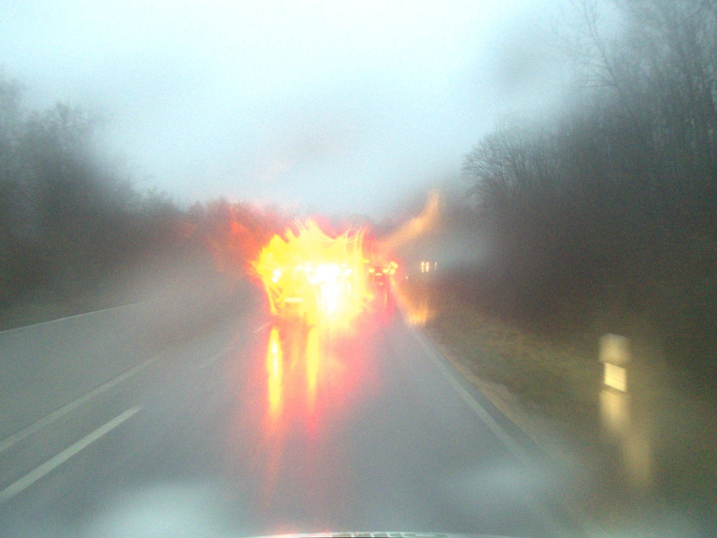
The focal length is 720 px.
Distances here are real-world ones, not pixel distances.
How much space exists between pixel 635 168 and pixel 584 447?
56.0ft

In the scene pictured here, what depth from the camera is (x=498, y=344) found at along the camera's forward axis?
14096mm

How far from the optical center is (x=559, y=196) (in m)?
27.0

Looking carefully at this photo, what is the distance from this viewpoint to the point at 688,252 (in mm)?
14876

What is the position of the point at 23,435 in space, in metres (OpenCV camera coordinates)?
(-2.97, 1.41, 6.40)

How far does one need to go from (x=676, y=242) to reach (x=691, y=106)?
22.4 feet

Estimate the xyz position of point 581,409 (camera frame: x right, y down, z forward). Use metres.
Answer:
(2.16, 1.30, 7.03)

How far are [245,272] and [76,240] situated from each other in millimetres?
18063

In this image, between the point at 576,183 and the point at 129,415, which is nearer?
the point at 129,415

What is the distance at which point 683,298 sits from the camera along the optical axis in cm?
1364

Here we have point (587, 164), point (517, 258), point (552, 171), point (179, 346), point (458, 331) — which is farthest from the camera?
point (517, 258)

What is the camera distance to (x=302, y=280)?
20.9 meters

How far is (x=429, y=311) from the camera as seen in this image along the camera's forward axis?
82.1 ft

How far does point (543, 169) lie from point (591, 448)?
78.3 ft

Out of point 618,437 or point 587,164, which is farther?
point 587,164

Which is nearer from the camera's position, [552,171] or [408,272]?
[552,171]

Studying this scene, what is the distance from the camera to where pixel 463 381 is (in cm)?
1021

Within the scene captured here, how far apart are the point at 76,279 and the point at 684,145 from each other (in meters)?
27.2

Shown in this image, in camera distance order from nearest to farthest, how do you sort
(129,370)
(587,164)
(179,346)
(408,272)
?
(129,370) → (179,346) → (587,164) → (408,272)

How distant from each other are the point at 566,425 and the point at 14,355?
8.73 m

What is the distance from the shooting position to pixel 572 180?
22490mm

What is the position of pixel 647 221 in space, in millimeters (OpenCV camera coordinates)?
(6771, -1067, 17018)

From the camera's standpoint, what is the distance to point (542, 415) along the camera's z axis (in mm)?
8139
